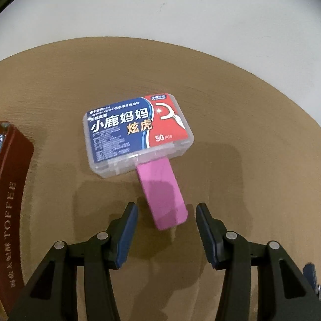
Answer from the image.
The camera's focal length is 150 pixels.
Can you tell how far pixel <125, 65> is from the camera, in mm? About 198 millimetres.
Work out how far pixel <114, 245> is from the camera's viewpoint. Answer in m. About 0.071 metres.
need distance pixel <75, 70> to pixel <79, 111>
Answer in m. About 0.088 metres.
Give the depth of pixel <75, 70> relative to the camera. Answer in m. About 0.184 metres.
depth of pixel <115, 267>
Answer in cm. About 6.2 centimetres.
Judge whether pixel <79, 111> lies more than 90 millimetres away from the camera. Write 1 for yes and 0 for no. 1
